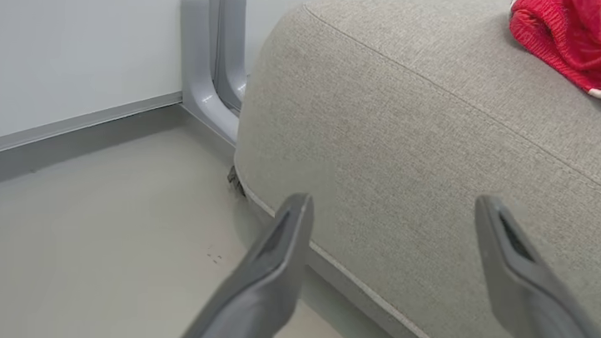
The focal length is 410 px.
camera depth of the plain white wall @ (14, 8) ... 47.4 cm
nearer of point (425, 255) and point (109, 314) ... point (425, 255)
nearer to lens (point (77, 275) / point (533, 141)) ... point (533, 141)
distance the plain white wall @ (14, 8) to point (425, 255) ... 48.2 cm
measured depth of point (196, 38) ... 63.0 cm
point (428, 331) distance from lens ... 36.0 cm
